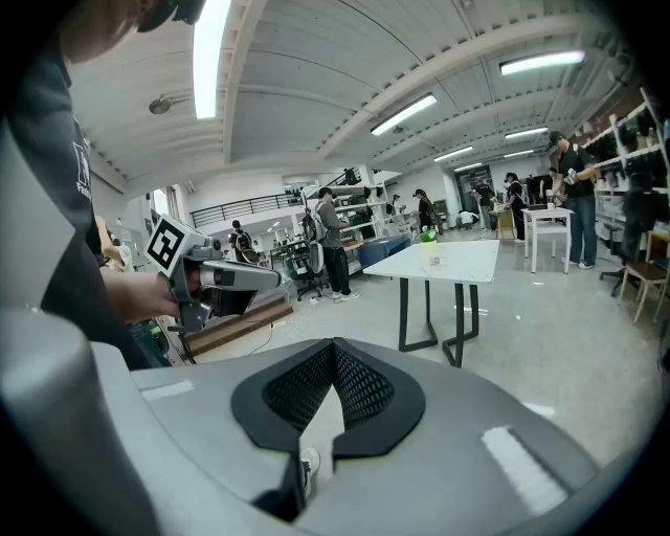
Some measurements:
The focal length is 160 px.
1. So how far away from us is the surface at 463,171 in this picture?
About 470 centimetres.
2. Along the viewing direction, how far away is the surface at 420,348?
About 107 centimetres from the camera.
3. What's the range from the camera to the surface at 263,322?
Its depth is about 207 centimetres.
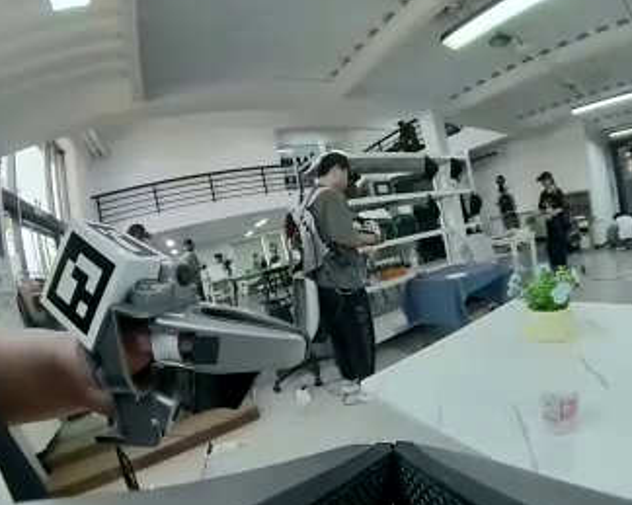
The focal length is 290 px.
4. So how far away from us is the surface at 182,355 in this picture?
About 19 centimetres.
5. Along the viewing direction, how far away is the surface at 330,213?
About 188 centimetres from the camera.
6. What's the range from the camera to the surface at 373,203?
Its depth is about 283 centimetres.
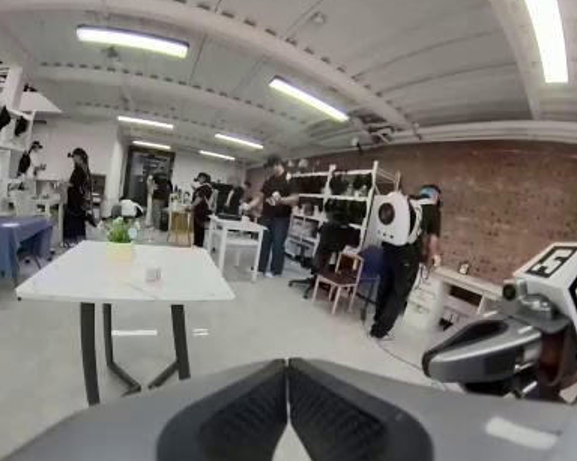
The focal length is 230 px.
7. So how far away from us is the surface at 148,383 in this picture?
About 97 centimetres.
8. Along the viewing direction, how far away is the surface at 311,117?
About 422 centimetres from the camera.
9. What's the range from the camera to the surface at 365,108?
Its depth is about 339 centimetres.
